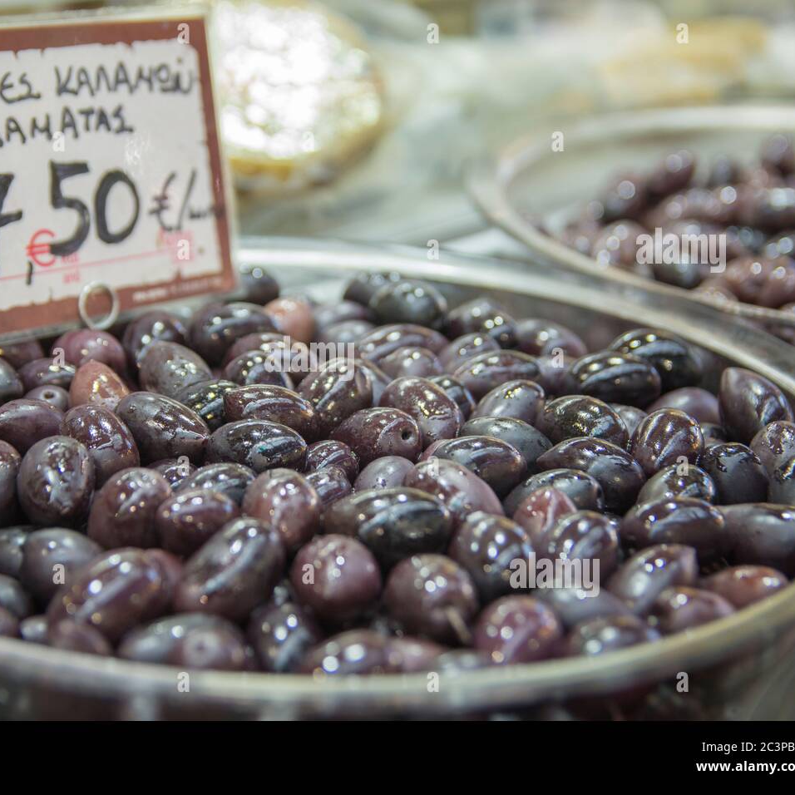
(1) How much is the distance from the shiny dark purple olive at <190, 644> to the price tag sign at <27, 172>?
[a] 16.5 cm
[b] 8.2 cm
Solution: [a] 16.5 cm
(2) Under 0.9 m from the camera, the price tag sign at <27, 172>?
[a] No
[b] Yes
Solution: [b] Yes
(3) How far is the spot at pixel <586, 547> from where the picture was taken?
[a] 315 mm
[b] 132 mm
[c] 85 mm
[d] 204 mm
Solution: [a] 315 mm
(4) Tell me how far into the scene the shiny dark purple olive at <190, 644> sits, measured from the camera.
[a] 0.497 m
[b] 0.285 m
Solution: [b] 0.285 m
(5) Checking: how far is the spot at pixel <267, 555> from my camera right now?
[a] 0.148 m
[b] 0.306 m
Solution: [b] 0.306 m
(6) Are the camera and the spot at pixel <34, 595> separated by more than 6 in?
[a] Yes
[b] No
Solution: [a] Yes
